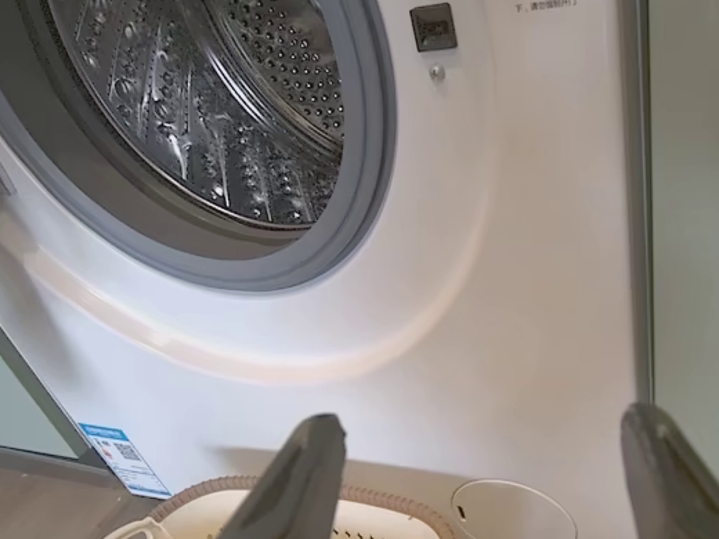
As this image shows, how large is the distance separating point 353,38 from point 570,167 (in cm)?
13.8

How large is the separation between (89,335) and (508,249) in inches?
16.68

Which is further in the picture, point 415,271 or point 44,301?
point 44,301

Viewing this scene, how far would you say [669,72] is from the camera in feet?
1.019

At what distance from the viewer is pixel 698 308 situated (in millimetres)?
368

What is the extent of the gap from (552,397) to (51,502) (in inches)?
29.27

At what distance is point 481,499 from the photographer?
0.554 m

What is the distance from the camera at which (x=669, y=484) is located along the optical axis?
8.0 centimetres

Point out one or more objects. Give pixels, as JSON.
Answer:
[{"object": "steel drum", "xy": [199, 54]}]

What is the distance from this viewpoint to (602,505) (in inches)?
19.54

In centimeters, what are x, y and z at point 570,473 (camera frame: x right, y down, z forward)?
(15.9, 15.5, 49.0)

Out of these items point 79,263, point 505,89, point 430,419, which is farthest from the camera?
point 79,263

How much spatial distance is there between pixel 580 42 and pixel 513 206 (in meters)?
0.098

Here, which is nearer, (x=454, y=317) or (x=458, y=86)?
(x=458, y=86)

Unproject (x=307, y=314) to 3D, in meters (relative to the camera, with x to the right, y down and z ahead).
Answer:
(-0.039, 0.036, 0.544)

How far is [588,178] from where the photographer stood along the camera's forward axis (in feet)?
1.167

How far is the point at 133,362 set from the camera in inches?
25.79

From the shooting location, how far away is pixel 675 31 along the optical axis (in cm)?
30.0
